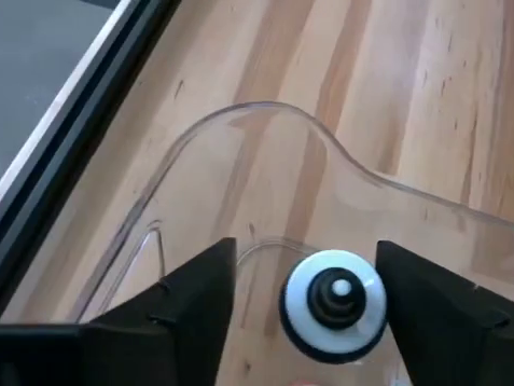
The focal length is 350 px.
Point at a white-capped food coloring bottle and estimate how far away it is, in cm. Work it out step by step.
Position in the image: (335, 304)
Edge pixels: (332, 250), (332, 362)
Span in pixels = 362 - 250 = 112 px
Real span ≈ 2.9 cm
Distance from the camera = focal length × real span / span in pixels = 350 × 2.9 / 112 = 9.1 cm
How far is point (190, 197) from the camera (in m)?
0.207
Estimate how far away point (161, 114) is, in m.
0.227
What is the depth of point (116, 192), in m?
0.206
